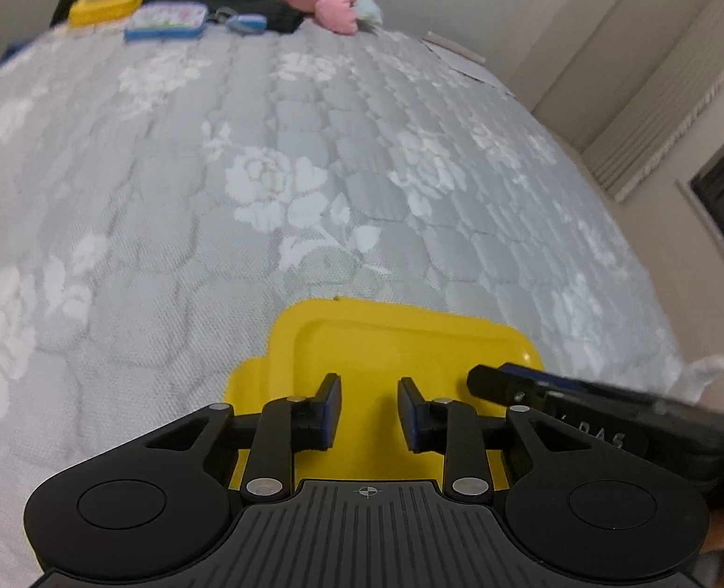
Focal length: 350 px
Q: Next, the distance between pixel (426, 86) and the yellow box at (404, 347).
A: about 67.5 cm
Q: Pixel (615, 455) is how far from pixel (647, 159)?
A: about 179.7 cm
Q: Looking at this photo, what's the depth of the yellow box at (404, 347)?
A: about 18.2 cm
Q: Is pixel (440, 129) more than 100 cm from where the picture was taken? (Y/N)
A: N
